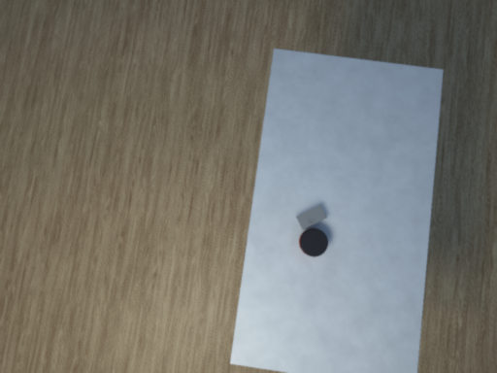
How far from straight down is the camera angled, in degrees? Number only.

7

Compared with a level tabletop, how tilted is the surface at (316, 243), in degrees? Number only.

0

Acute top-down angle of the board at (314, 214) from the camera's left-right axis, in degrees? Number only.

27

